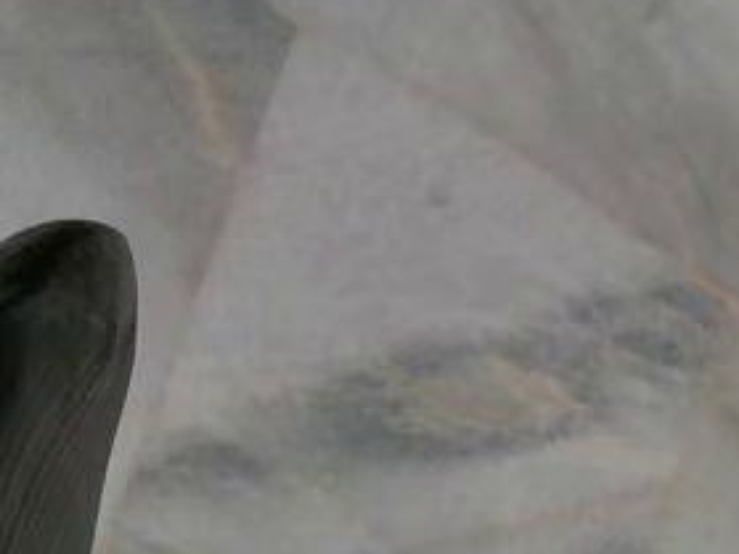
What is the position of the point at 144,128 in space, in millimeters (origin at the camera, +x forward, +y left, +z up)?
(735, 156, 101)

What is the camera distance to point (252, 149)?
72.7 cm

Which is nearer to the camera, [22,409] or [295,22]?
[22,409]

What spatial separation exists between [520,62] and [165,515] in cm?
37.7

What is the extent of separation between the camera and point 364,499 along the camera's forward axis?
0.68 meters

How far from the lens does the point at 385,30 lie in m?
0.73

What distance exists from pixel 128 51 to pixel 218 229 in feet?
0.48

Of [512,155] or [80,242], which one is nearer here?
[80,242]

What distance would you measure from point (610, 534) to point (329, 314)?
21.8 cm

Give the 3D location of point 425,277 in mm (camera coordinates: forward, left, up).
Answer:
(704, -36, -1)

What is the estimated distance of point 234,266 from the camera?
71.4 cm

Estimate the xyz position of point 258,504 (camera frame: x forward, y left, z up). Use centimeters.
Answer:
(68.8, 7.0, -14.4)

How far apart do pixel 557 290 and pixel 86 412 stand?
2.059 ft

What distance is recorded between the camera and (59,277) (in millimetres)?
84

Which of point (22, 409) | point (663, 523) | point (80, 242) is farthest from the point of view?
point (663, 523)

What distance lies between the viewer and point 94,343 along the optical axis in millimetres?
88

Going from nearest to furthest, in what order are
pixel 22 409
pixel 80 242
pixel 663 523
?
pixel 22 409, pixel 80 242, pixel 663 523

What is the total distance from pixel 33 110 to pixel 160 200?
116 millimetres

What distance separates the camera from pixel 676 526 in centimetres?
66.9

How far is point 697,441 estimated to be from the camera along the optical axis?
2.216 feet

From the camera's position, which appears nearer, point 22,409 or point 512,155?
point 22,409

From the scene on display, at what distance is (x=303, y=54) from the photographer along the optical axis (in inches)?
28.96

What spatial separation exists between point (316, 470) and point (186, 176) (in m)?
0.21
